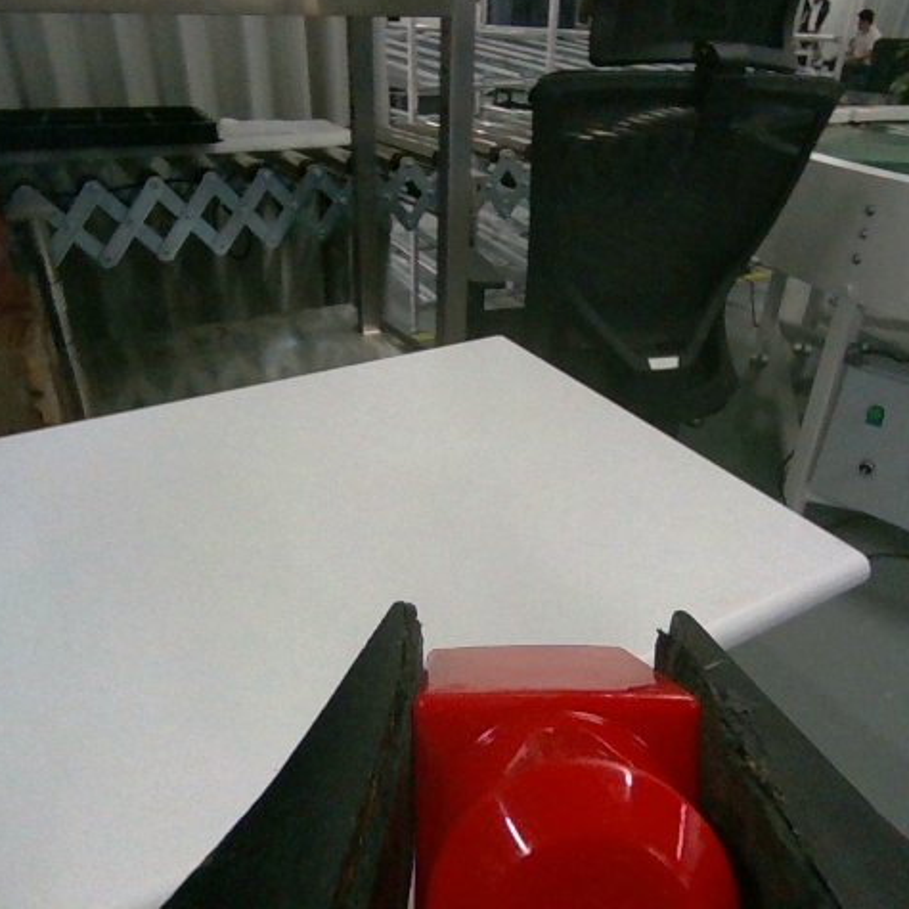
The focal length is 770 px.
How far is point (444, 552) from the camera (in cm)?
55.4
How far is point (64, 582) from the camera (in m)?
0.514
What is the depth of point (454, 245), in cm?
119.3
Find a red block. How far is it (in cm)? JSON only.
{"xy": [563, 758], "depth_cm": 7.2}
